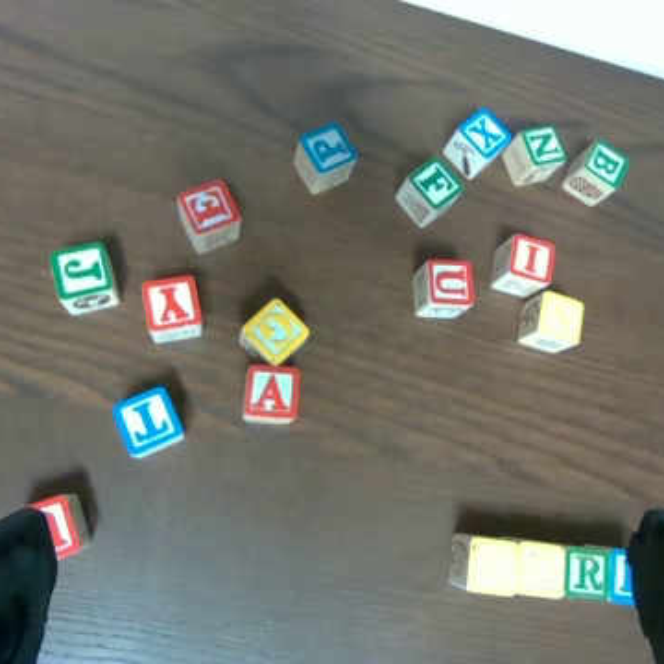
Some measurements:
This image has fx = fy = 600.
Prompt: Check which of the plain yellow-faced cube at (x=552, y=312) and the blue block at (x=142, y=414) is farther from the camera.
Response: The plain yellow-faced cube, I'd say.

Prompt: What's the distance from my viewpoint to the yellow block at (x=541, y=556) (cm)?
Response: The camera is 35.5 cm from the yellow block at (x=541, y=556).

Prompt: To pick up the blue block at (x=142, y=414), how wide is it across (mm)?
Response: roughly 30 mm

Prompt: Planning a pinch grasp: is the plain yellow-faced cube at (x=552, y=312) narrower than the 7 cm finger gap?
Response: yes

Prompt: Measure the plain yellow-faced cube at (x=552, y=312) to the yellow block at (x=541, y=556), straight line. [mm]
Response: Around 153 mm.

